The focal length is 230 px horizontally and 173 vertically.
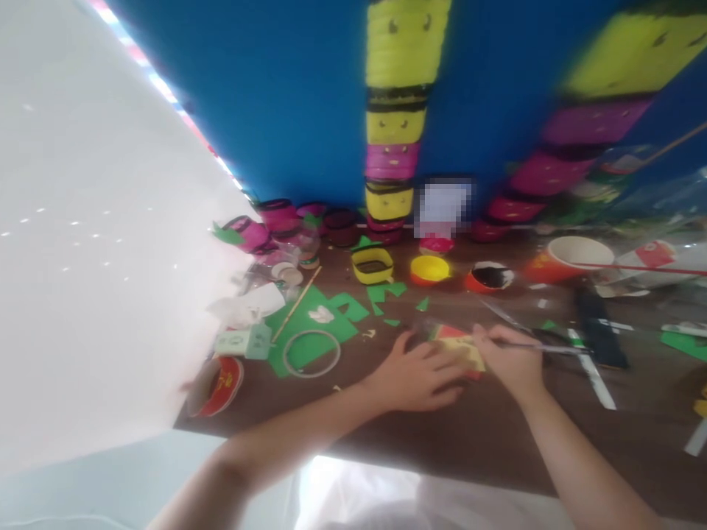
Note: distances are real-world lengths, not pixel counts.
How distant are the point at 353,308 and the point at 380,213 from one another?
0.212 metres

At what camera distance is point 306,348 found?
0.366 m

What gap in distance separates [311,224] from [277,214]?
68 millimetres

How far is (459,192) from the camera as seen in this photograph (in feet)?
1.347

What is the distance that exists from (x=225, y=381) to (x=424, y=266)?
0.379 m

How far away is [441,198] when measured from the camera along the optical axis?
1.346 ft

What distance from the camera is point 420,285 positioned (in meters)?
0.422

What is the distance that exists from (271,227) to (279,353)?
272 mm

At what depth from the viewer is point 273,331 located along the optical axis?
391 mm

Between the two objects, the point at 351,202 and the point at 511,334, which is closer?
the point at 511,334

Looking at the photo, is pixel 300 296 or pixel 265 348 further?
pixel 300 296

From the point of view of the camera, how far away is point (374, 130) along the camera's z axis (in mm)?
254

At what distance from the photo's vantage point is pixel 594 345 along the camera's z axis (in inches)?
13.49

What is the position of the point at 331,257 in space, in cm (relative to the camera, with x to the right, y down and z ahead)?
(-4.7, -2.2, 48.1)

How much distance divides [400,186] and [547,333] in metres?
0.352

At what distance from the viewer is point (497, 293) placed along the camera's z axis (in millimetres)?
407

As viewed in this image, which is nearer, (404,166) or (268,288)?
(404,166)

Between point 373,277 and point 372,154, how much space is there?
0.244 metres

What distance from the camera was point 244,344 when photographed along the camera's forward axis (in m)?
0.328

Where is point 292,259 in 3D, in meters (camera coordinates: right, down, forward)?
(-0.101, -0.012, 0.383)

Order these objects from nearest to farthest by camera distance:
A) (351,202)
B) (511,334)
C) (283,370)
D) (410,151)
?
(410,151) → (511,334) → (283,370) → (351,202)

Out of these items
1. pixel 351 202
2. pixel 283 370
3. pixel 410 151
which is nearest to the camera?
pixel 410 151

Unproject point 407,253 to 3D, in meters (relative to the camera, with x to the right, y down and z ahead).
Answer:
(0.101, -0.029, 0.453)
